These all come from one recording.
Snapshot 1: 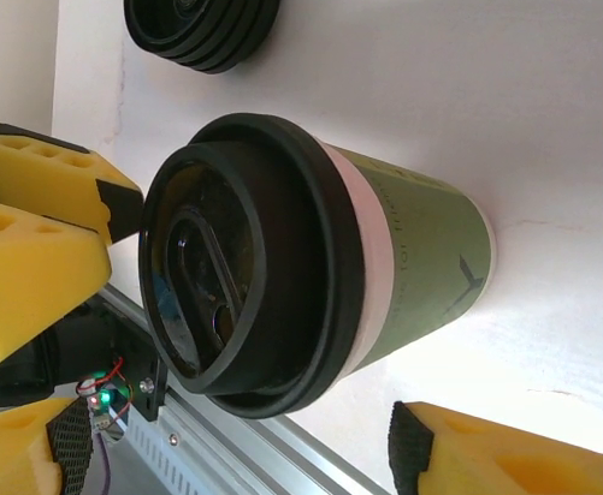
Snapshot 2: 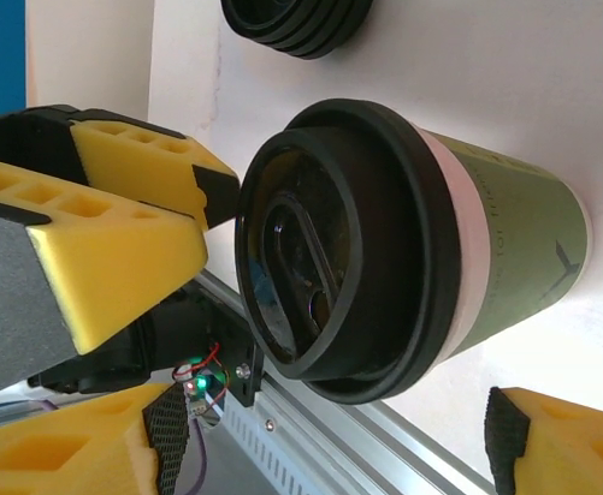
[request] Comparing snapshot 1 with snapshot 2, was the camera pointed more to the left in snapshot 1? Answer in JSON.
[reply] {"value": "no"}
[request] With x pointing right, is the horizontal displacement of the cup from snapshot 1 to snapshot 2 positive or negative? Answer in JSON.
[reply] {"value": "positive"}
